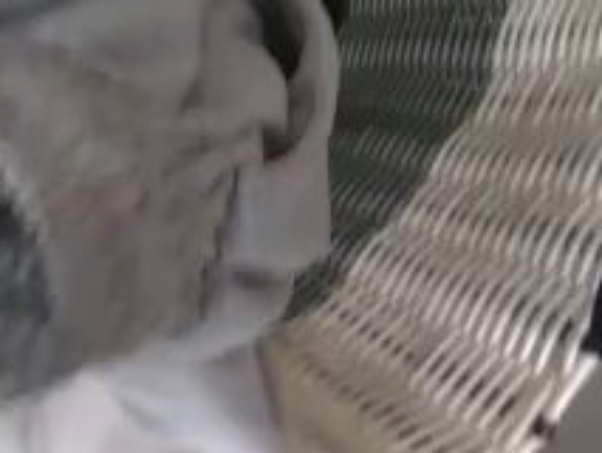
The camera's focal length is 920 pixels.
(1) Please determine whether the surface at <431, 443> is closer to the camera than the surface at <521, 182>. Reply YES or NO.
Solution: YES
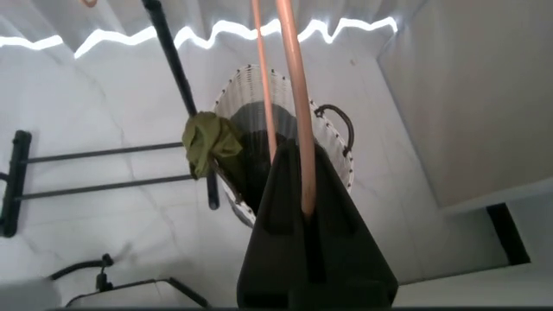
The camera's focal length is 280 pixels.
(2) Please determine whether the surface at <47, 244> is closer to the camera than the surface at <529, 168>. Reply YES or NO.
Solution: NO
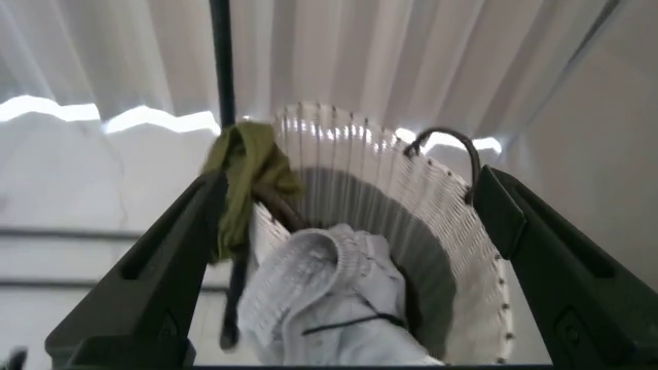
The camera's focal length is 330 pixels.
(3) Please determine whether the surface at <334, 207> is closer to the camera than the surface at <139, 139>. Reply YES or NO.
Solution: YES
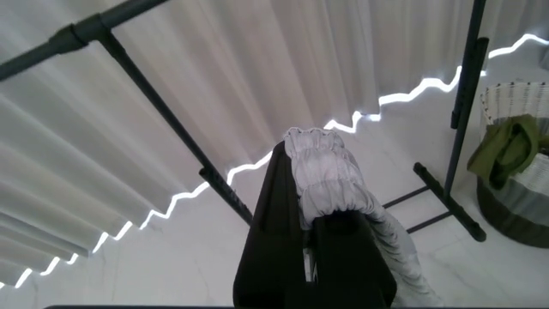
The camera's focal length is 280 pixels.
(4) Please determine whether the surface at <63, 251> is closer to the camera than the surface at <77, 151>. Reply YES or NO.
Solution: NO
